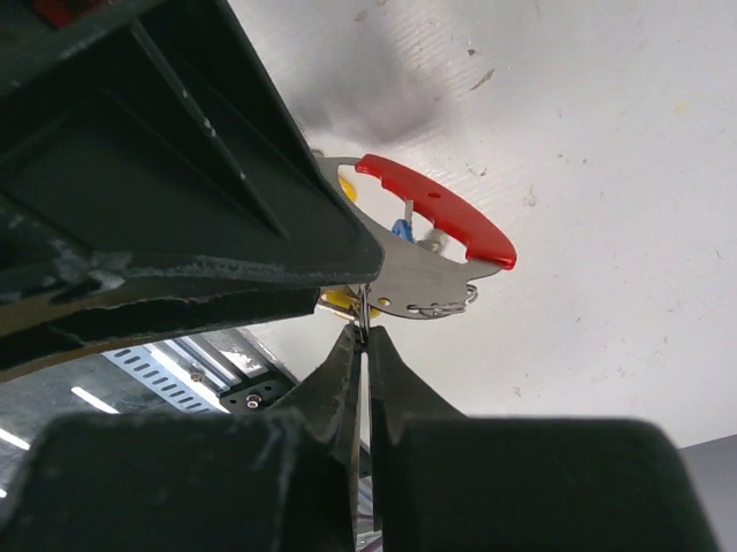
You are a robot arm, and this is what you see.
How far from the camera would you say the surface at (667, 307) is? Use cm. ~36.0 cm.
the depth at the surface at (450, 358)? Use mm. ~392 mm.
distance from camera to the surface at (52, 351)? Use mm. ~92 mm.
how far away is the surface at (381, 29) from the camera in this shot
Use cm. ~22.8 cm.
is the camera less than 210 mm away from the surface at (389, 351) Yes.
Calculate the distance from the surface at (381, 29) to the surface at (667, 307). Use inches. ~12.2 in.
